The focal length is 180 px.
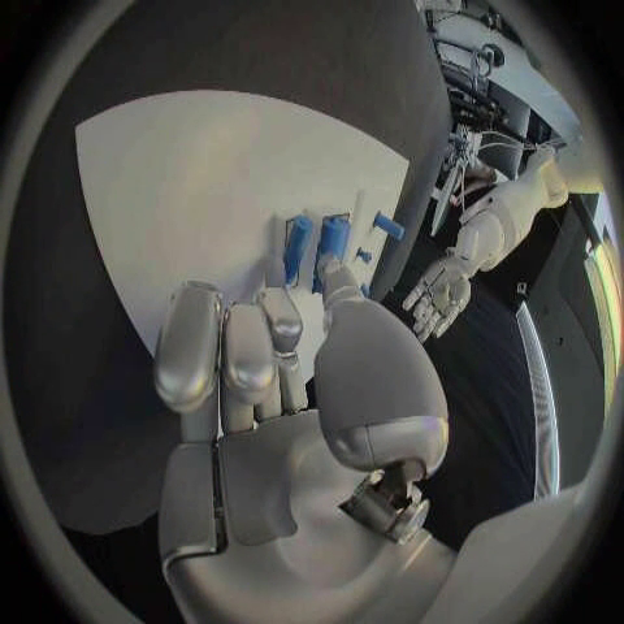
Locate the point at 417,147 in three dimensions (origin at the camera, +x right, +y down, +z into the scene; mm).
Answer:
(214, -256, 244)

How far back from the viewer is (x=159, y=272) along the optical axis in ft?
0.262

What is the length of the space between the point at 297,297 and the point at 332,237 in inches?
2.78

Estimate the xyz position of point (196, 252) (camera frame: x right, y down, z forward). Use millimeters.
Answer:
(-69, -29, 94)

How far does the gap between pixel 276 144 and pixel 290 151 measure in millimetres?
13

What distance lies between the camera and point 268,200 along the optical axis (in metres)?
0.113

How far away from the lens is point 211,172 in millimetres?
77

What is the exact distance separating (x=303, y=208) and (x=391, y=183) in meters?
0.189

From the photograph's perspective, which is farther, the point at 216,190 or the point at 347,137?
the point at 347,137

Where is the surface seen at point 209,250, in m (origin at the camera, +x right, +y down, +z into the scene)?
(-0.063, -0.032, 0.100)

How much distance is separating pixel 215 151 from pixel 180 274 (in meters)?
0.062

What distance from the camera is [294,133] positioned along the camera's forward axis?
0.098 m

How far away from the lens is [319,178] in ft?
0.441

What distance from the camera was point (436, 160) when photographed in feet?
1.211

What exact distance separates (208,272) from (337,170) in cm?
13.2

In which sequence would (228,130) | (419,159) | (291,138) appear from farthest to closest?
(419,159)
(291,138)
(228,130)

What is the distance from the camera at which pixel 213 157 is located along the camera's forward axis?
74 mm

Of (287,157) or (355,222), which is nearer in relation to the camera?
(287,157)

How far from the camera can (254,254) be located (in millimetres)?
127

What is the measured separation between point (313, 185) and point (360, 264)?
0.544ft

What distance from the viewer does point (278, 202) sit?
120 mm

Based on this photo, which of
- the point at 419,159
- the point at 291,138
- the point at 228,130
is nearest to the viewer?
the point at 228,130

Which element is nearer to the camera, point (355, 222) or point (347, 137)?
point (347, 137)
